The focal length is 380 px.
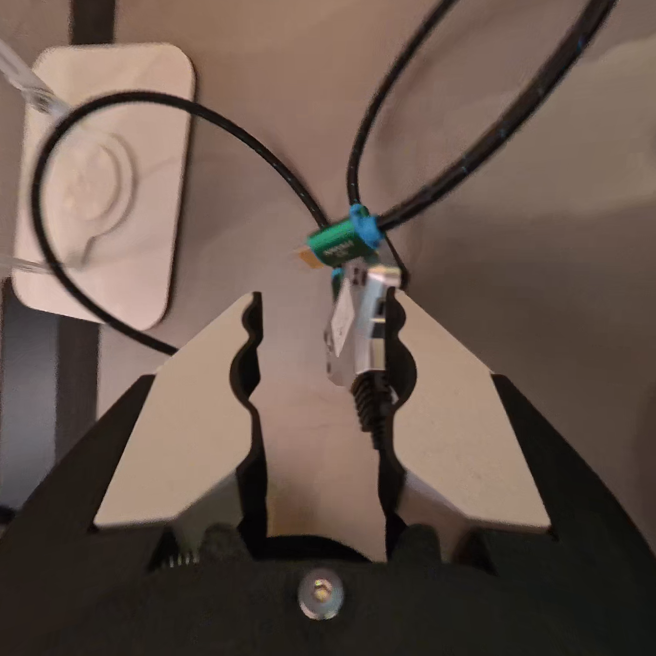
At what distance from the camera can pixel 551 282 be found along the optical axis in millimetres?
234

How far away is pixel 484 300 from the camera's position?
24.4 centimetres

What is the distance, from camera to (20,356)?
13.88 inches

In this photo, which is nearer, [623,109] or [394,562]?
[394,562]

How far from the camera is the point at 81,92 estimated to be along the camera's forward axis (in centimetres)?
32.0

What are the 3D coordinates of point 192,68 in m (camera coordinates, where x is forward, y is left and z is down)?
(0.291, 0.104, -0.200)

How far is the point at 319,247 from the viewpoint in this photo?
0.162 meters

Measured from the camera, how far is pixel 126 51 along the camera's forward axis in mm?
306

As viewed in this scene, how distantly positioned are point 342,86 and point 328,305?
0.154 m

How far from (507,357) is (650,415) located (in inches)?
3.28

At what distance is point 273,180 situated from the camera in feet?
0.920

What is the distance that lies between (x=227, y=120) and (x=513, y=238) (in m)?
0.218

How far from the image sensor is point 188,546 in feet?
0.211

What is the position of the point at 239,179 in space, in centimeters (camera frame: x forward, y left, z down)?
(28.8, 6.7, -11.3)

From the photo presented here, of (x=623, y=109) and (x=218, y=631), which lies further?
(x=623, y=109)

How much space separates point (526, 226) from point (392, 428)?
211 mm

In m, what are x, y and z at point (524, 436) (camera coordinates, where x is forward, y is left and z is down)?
(0.076, -0.040, 0.022)

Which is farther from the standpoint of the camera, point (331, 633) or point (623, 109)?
point (623, 109)

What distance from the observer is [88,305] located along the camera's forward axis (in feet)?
1.017

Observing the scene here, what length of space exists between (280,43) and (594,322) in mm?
287

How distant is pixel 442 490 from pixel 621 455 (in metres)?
0.228
